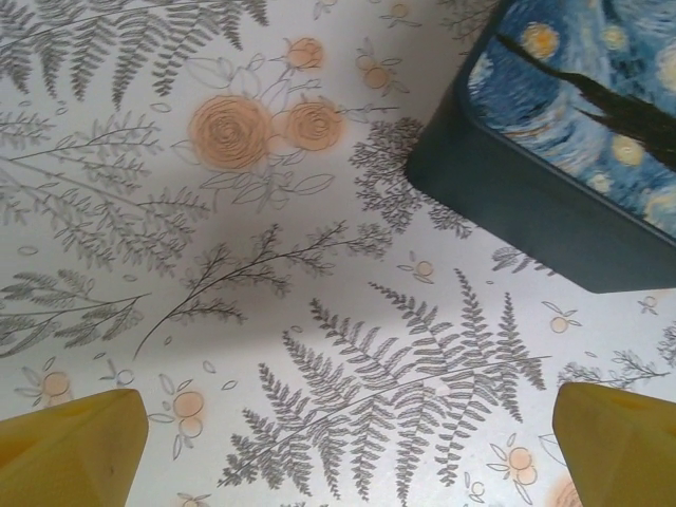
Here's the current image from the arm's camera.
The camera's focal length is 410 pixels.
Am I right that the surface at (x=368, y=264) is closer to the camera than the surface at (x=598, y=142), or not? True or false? False
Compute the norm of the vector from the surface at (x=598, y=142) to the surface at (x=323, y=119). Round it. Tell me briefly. Close to 12 centimeters.
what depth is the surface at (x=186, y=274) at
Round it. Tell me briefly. Its depth is about 19 centimeters.
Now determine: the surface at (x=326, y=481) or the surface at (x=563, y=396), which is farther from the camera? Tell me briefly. The surface at (x=326, y=481).
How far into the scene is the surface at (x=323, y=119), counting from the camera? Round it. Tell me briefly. Somewhere near 21 centimeters.
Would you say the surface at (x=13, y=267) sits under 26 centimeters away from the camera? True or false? True
